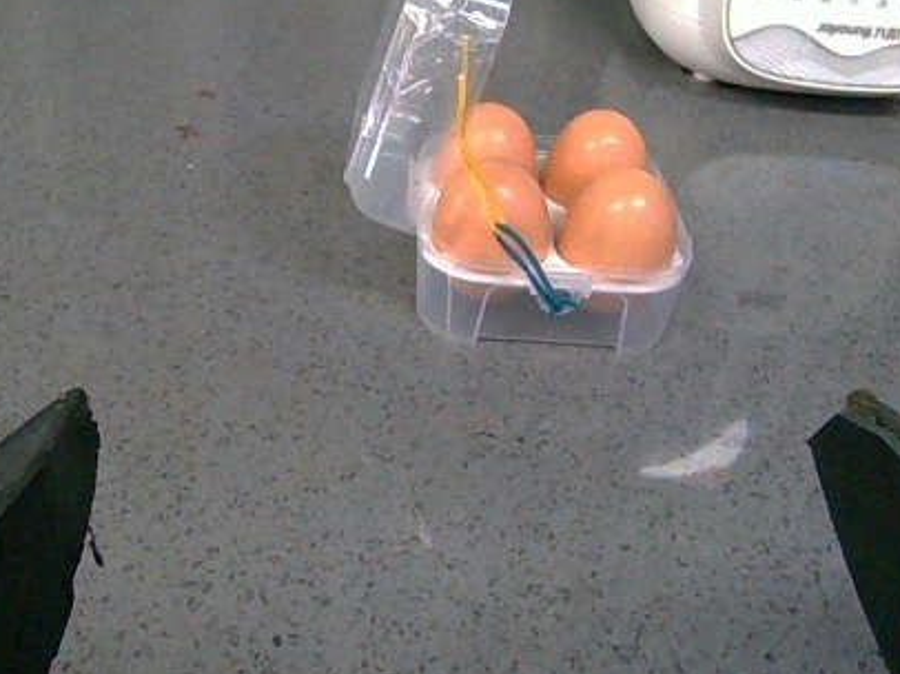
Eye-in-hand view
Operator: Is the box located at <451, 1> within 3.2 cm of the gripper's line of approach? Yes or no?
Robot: yes
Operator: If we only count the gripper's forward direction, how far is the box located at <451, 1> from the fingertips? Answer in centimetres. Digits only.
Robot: 20.0
